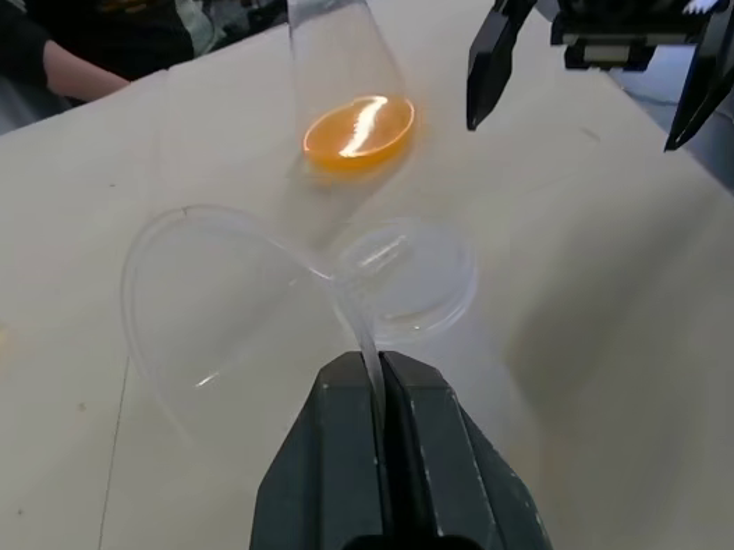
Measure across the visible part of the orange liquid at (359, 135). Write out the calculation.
Real size ≈ 10.0 cm
Opposite edges: (309, 159), (413, 110)
Size in the image = √((413 - 309)² + (159 - 110)²) = 115 px
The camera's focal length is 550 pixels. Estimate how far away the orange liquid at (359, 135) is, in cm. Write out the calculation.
Depth = focal length × real size / size in the image = 550 × 10.0 / 115 = 47.8 cm
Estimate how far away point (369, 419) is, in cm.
6.9
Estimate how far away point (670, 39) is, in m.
0.251
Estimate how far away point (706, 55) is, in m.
0.223
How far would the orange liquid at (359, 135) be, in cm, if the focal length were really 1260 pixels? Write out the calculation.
Depth = focal length × real size / size in the image = 1260 × 10.0 / 115 = 109.6 cm
